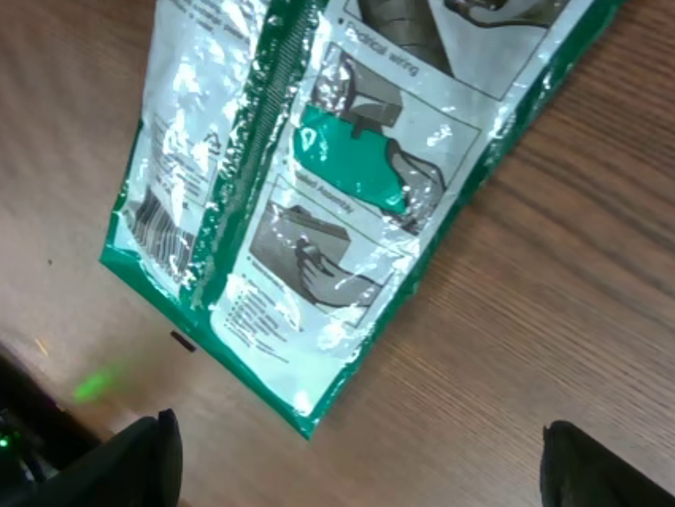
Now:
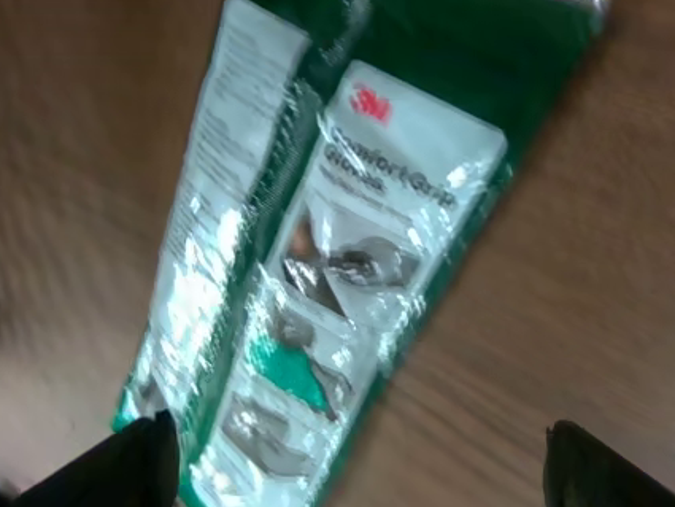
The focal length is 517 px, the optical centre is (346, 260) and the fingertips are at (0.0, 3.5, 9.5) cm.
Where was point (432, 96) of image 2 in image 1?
out of view
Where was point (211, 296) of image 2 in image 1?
[238, 66]
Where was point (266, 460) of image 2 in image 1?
[312, 287]
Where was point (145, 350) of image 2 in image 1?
[139, 157]
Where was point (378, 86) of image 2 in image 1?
out of view
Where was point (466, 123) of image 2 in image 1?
out of view
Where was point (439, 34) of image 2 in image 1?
out of view
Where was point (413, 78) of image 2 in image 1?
out of view
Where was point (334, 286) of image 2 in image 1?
[443, 27]
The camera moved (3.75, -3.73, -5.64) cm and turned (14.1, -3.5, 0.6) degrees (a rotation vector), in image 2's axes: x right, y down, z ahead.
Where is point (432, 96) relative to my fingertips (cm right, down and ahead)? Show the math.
In image 1: out of view, so can't triangulate
Depth ≈ 17.4 cm
Right of the camera = (x - centre x) * depth / focal length = (432 - 346) * 17.4 / 517 = 2.9 cm
Down from the camera = (y - centre y) * depth / focal length = (96 - 260) * 17.4 / 517 = -5.5 cm
From the fingertips = (right, down, depth) - fingertips = (2.9, -5.5, 17.4) - (0.0, 3.5, 9.5) = (2.9, -9.0, 7.9) cm
Between the fingers? no
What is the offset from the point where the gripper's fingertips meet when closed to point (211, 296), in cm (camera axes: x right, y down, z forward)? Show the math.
In image 1: (238, 66)
Lens distortion: small
Corrected for the turn = (238, 66) rotated by (-14.1, 3.5, -0.6) degrees = (275, 204)
Parallax in y = 204 - 296 = -92 px
Pixels from centre = 204 - 260 = -56 px
Depth = (focal length * move down - pixels from centre * move ahead) / parallax = (517 * (-3.73) - (-56) * (-5.64)) / (-92) = (-1928.41 - 315.84) / (-92) = -2244.25 / (-92) = 24.4 cm
Right of the camera = (x - centre x) * depth / focal length = (211 - 346) * 24.4 / 517 = -6.4 cm
Down from the camera = (y - centre y) * depth / focal length = (296 - 260) * 24.4 / 517 = 1.7 cm
From the fingertips = (right, down, depth) - fingertips = (-6.4, 1.7, 24.4) - (0.0, 3.5, 9.5) = (-6.4, -1.8, 14.9) cm
Between the fingers? no
